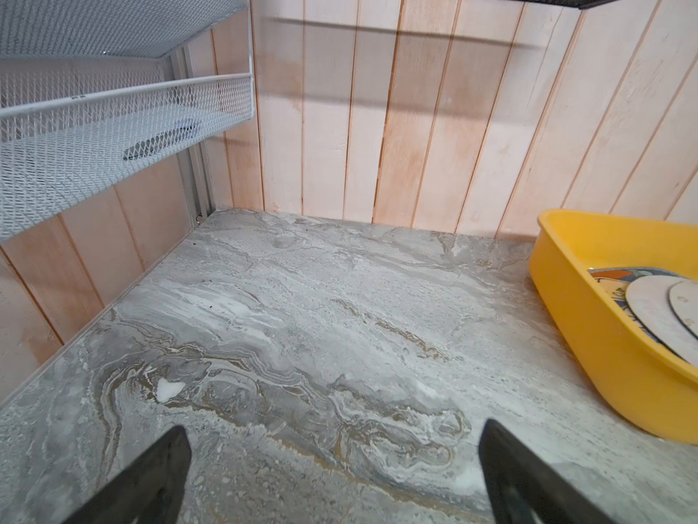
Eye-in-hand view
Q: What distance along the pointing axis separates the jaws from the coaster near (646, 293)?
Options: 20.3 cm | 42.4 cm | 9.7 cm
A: 20.3 cm
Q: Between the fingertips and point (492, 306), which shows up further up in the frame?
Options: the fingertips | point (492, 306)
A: point (492, 306)
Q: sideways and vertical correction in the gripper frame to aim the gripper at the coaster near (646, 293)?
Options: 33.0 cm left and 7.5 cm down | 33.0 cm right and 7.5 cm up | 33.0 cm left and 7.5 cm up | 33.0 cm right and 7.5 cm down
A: 33.0 cm right and 7.5 cm down
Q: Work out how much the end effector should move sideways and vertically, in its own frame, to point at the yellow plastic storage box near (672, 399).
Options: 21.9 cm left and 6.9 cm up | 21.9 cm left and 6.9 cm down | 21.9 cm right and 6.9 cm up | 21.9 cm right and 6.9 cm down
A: 21.9 cm right and 6.9 cm down
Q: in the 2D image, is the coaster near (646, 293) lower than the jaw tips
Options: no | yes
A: no
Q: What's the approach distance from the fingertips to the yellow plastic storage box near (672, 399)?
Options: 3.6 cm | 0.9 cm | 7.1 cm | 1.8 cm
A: 7.1 cm
